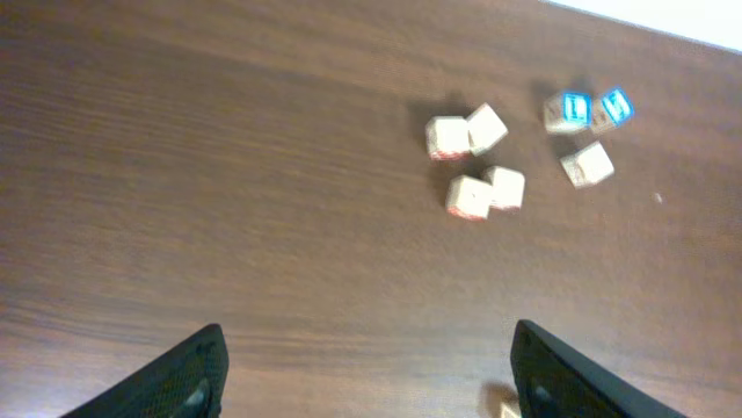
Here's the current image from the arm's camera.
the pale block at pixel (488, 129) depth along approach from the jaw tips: 11 inches
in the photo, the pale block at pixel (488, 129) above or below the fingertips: above
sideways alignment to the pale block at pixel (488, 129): right by 4 inches
